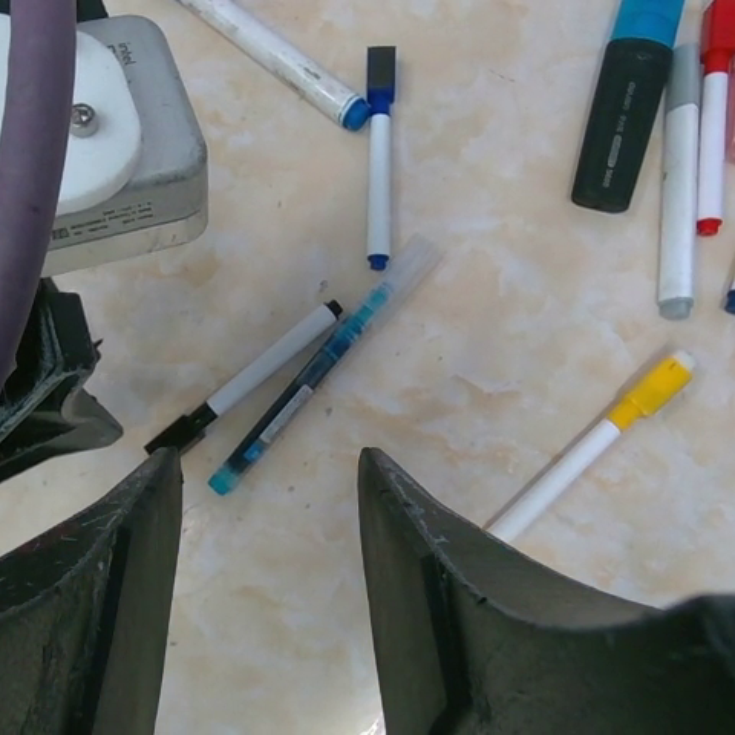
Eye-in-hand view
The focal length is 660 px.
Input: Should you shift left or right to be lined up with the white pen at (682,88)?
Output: From what I can see, right.
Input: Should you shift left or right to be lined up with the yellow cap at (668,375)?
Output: From what I can see, right.
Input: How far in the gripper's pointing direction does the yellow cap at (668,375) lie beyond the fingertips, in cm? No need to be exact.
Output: Roughly 9 cm.
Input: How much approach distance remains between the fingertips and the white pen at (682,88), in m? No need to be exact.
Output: Estimated 0.20 m.
